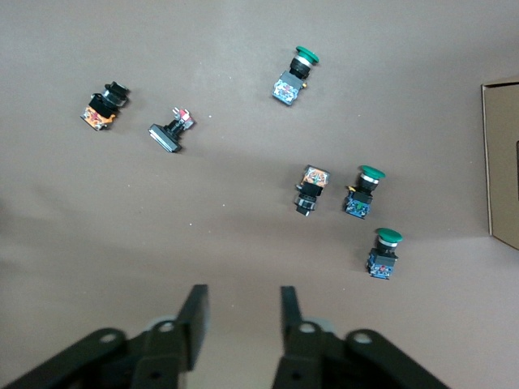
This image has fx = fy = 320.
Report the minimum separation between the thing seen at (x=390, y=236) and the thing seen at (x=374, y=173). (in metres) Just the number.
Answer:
0.09
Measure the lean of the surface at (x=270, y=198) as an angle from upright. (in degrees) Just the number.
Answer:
90
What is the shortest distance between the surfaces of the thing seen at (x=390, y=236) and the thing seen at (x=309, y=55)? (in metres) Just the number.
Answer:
0.28
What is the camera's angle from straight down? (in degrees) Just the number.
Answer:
14
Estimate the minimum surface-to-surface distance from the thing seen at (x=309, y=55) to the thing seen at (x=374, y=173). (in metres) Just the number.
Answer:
0.17
